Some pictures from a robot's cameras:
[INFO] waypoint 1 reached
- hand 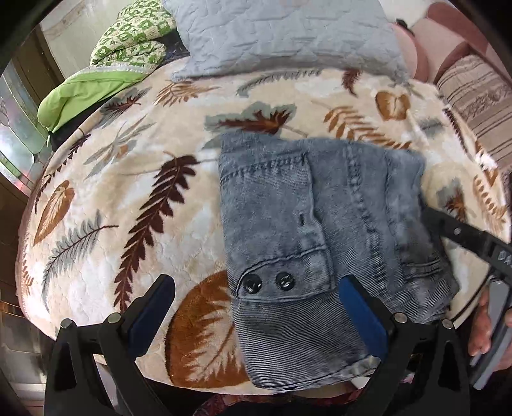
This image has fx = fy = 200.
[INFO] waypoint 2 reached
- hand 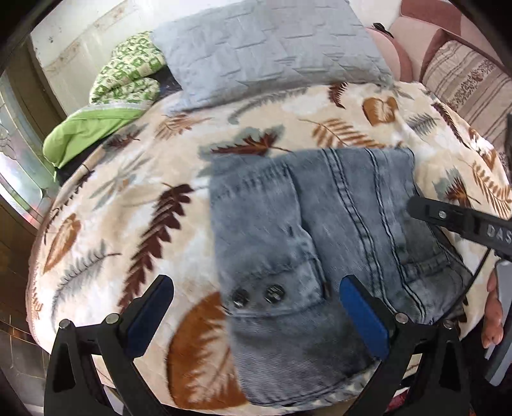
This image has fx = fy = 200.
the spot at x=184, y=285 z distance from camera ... 18.5 cm
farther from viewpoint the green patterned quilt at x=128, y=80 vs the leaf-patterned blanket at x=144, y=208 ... The green patterned quilt
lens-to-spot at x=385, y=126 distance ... 29.2 cm
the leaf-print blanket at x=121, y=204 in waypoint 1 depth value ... 21.8 cm
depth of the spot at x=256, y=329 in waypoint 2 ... 12.0 cm
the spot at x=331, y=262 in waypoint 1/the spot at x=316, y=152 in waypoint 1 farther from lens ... The spot at x=316, y=152 in waypoint 1
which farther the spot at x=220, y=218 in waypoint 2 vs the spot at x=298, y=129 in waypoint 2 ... The spot at x=298, y=129 in waypoint 2
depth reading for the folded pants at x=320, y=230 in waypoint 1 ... 15.0 cm
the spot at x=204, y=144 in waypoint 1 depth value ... 25.9 cm
